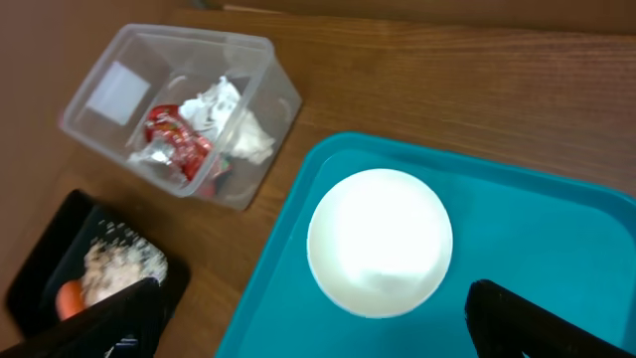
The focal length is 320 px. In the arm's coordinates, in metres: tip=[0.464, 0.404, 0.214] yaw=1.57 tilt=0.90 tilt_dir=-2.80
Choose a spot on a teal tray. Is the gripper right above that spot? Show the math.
Teal tray: at (544, 225)
Spot straight below the gripper: (403, 306)
Error right in the picture ≈ 0.110 m
Error up in the picture ≈ 0.061 m
Picture right, in the arm's axes = (cos(yaw), sin(yaw)) = (cos(1.57), sin(1.57)) = (0.001, 1.000)
Picture up, in the arm's axes = (-sin(yaw), cos(yaw)) = (-1.000, 0.001)
Move = error right · picture right + error up · picture up = 0.110 · (0.001, 1.000) + 0.061 · (-1.000, 0.001) = (-0.061, 0.110) m
Goal = tip + move = (0.464, 0.404) + (-0.061, 0.110) = (0.403, 0.514) m
Distance to move = √((-0.061)² + 0.110²) = 0.126 m
Lined up (within 0.02 m)? 0.126 ≥ 0.02, so no
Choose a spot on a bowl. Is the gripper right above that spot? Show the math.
Bowl: at (381, 232)
Spot straight below the gripper: (403, 306)
Error right in the picture ≈ -0.017 m
Error up in the picture ≈ 0.061 m
Picture right, in the arm's axes = (cos(yaw), sin(yaw)) = (cos(1.57), sin(1.57)) = (0.001, 1.000)
Picture up, in the arm's axes = (-sin(yaw), cos(yaw)) = (-1.000, 0.001)
Move = error right · picture right + error up · picture up = -0.017 · (0.001, 1.000) + 0.061 · (-1.000, 0.001) = (-0.061, -0.017) m
Goal = tip + move = (0.464, 0.404) + (-0.061, -0.017) = (0.403, 0.387) m
Distance to move = √((-0.061)² + (-0.017)²) = 0.063 m
Lined up (within 0.02 m)? 0.063 ≥ 0.02, so no
